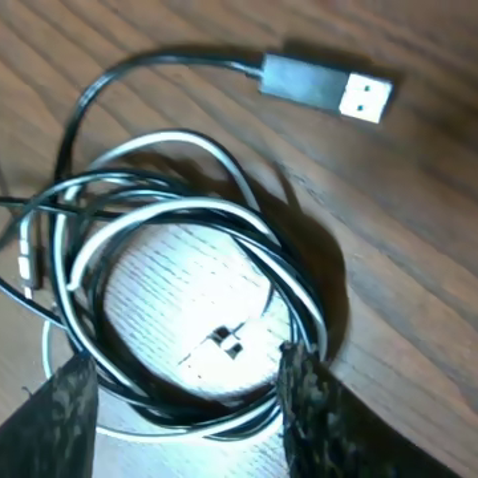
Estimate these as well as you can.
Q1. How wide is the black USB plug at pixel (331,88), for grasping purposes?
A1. Around 1.2 centimetres, I'd say.

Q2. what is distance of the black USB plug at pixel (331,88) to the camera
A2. The depth is 13.4 centimetres.

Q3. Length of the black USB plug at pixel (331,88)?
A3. Probably 4.0 centimetres.

